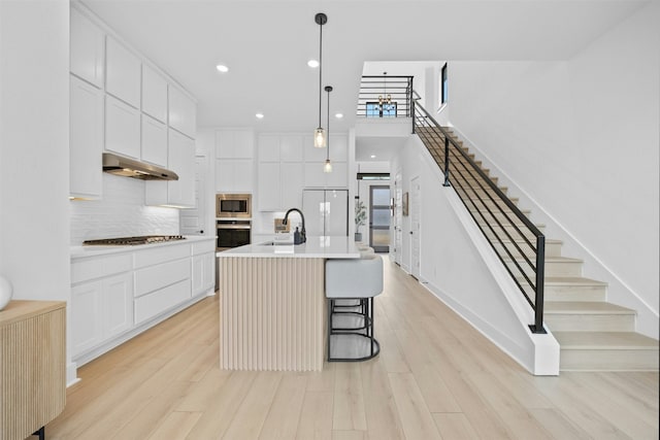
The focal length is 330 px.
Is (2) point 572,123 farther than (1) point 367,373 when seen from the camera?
Yes

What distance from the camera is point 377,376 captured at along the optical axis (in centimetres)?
236

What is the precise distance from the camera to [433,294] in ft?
15.8

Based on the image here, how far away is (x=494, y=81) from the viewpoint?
5.07 meters

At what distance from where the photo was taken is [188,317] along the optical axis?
370 cm

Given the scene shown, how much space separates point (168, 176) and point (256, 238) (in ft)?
8.29

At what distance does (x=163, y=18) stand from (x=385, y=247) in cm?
949

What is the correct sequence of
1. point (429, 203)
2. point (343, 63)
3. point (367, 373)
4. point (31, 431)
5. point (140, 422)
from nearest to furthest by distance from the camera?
point (31, 431)
point (140, 422)
point (367, 373)
point (343, 63)
point (429, 203)

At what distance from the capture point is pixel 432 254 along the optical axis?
4973 mm

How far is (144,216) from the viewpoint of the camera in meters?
4.06

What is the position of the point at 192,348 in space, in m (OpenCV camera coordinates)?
(-1.19, 1.12, 2.84)

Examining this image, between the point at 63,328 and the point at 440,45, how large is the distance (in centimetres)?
373

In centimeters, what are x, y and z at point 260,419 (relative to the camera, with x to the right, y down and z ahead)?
(-39, 113, 186)

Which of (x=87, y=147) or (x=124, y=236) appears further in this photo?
(x=124, y=236)

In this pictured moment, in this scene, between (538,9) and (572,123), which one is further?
(572,123)

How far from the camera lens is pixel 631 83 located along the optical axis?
2.72 m

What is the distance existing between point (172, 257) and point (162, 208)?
1070mm

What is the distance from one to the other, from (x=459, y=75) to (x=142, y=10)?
587cm

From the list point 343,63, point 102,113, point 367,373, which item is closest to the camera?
point 367,373

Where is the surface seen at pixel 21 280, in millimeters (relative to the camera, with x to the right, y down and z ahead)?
(-1807, 356, 1922)

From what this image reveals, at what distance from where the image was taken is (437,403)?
203cm

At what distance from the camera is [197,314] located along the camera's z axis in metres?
3.82

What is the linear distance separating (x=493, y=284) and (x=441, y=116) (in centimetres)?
604
